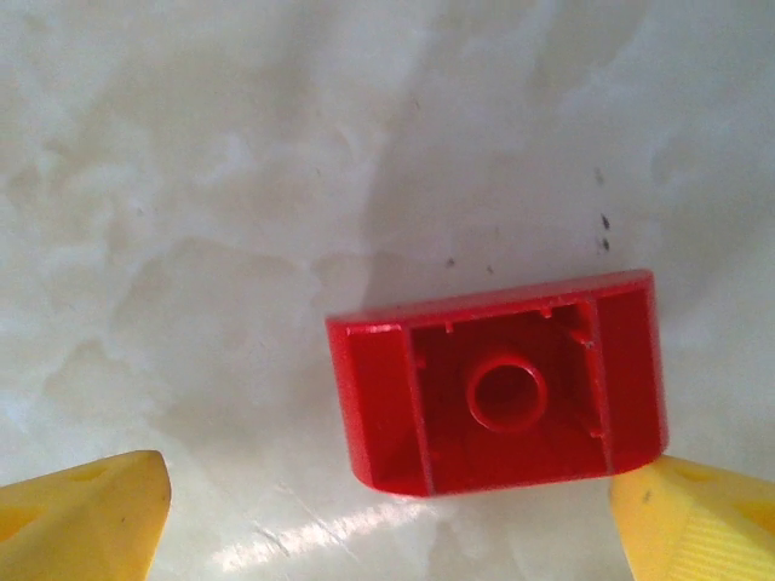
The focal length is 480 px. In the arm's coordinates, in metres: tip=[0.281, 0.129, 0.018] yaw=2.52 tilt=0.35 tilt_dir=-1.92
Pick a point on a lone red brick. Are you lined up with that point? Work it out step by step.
Lone red brick: at (503, 385)
Spot straight below the gripper: (390, 475)
Gap right in the image ≈ 0.021 m
Gap up in the image ≈ 0.021 m
Image right, in the arm's axes = (cos(yaw), sin(yaw)) = (cos(2.52), sin(2.52)) = (-0.813, 0.582)
Image up, in the arm's axes = (-sin(yaw), cos(yaw)) = (-0.582, -0.813)
Move = gap right × image right + gap up × image up = 0.021 × (-0.813, 0.582) + 0.021 × (-0.582, -0.813) = (-0.029, -0.005) m
Target = tip + move = (0.281, 0.129) + (-0.029, -0.005) = (0.252, 0.124) m
Distance to move = √((-0.029)² + (-0.005)²) = 0.029 m
Lined up (within 0.02 m)? 0.029 ≥ 0.02, so no
